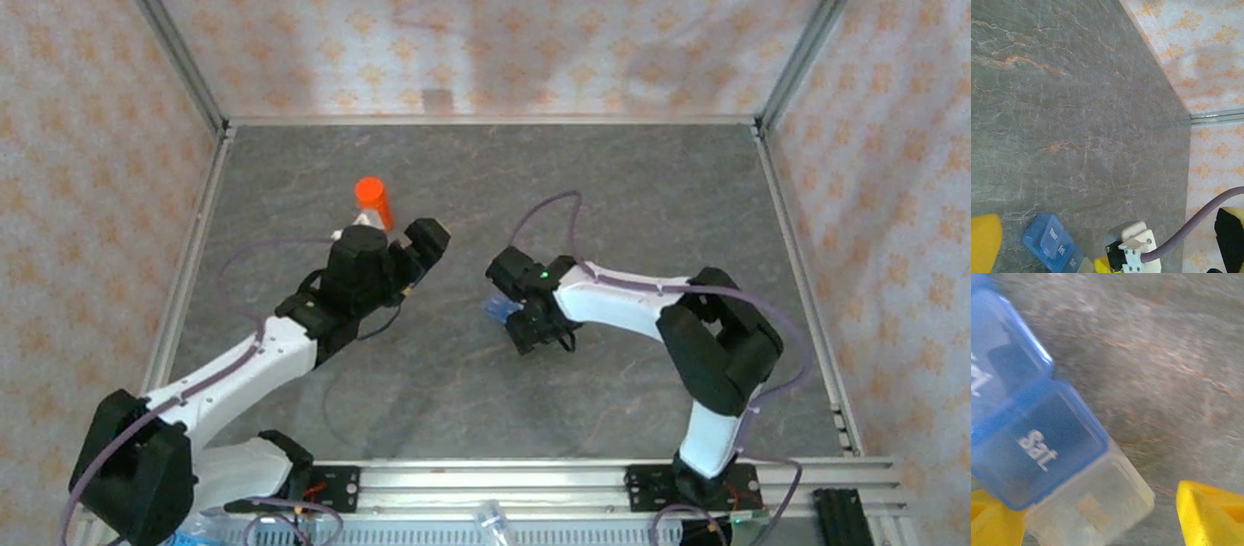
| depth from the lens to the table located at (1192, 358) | 0.091 m. |
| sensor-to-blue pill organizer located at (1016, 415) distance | 0.063 m. |
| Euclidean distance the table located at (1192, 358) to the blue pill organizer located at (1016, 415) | 0.071 m. |
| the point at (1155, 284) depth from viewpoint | 0.081 m. |
